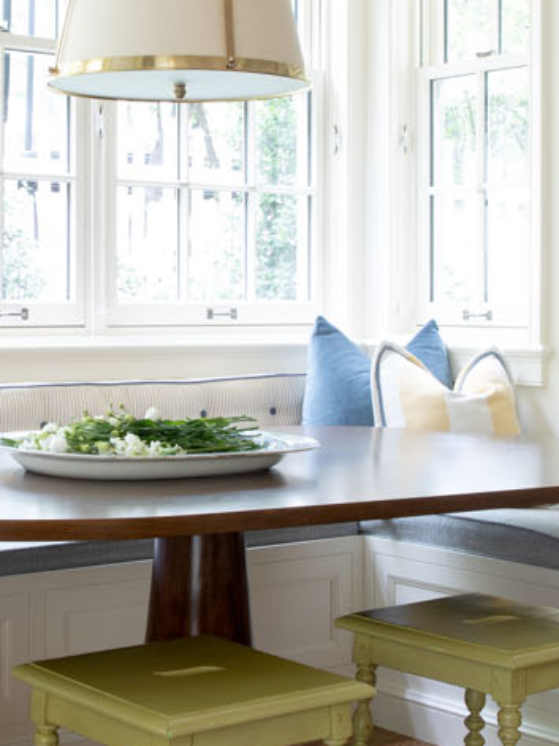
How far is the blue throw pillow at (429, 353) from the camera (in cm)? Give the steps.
Edges: (410, 338), (454, 380)
Physical size ≈ 16.8 cm
Size in the image = sqrt((454 - 410)^2 + (380 - 338)^2) = 61 px
Focal length ≈ 1530 px
Depth = focal length * physical size / size in the image = 1530 * 16.8 / 61 = 421.4 cm
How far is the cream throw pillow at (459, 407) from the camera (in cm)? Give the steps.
Edges: (371, 385), (515, 397)
Physical size ≈ 35.4 cm
Size in the image = sqrt((515 - 371)^2 + (397 - 385)^2) = 144 px
Depth = focal length * physical size / size in the image = 1530 * 35.4 / 144 = 376.1 cm
